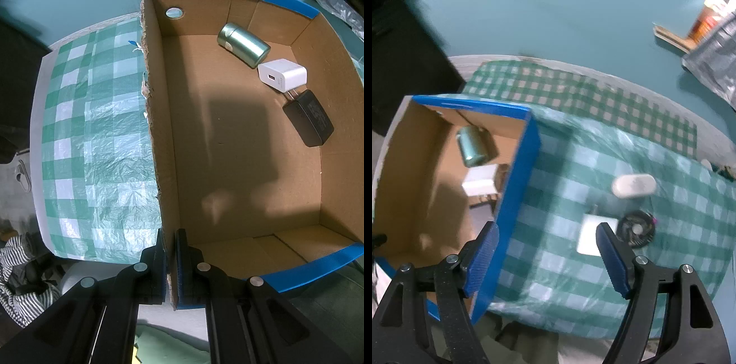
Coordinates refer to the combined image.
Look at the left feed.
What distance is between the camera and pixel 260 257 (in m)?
0.152

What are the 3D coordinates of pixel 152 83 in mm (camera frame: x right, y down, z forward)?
(-17, -63, 96)

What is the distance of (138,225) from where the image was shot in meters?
0.208

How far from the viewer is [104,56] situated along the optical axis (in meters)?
0.192

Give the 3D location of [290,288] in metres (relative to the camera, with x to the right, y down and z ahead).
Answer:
(0.080, 0.074, 0.087)

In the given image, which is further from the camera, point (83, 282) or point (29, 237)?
point (29, 237)

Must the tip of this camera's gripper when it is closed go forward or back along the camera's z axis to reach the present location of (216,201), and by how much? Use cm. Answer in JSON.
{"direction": "forward", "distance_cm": 7.4}

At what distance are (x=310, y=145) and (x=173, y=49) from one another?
0.230m

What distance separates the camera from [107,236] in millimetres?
210

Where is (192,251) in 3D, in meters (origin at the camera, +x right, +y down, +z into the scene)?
(0.007, 0.042, 0.097)

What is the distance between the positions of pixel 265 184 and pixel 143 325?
66.1cm

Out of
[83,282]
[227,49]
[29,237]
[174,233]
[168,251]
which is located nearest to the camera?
[83,282]

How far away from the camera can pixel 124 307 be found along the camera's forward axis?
49 mm

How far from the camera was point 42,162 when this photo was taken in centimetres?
20.6

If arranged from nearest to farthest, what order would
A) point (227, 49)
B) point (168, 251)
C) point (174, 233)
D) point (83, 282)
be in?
1. point (83, 282)
2. point (168, 251)
3. point (174, 233)
4. point (227, 49)

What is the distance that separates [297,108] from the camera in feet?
0.527

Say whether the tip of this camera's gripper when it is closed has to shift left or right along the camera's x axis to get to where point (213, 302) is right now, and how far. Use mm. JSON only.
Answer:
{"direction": "right", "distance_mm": 23}

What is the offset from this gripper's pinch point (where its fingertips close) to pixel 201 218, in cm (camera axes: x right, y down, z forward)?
(3.3, 0.4, 7.6)

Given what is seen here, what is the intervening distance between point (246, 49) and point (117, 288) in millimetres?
257

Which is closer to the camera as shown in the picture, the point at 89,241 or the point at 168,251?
the point at 168,251

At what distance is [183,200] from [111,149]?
0.365 ft

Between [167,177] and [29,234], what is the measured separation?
0.908 meters

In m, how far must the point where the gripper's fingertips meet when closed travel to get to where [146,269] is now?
0.055

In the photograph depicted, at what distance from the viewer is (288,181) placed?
7.85 inches

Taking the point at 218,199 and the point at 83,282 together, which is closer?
the point at 83,282

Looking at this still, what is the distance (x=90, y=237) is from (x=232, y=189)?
0.668 ft

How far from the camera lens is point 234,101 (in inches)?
7.63
